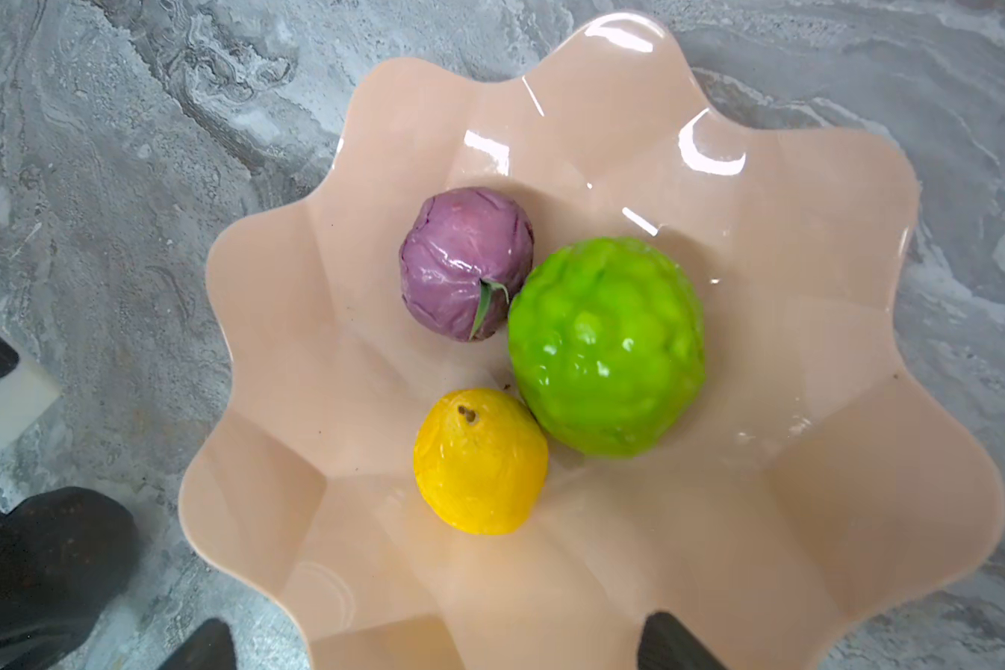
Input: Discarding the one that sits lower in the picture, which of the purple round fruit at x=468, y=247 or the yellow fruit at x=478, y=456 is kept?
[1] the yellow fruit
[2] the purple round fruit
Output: [2]
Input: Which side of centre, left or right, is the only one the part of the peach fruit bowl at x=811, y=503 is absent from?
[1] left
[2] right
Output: [1]
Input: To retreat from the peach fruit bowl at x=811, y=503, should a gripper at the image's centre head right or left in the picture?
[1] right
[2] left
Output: [2]
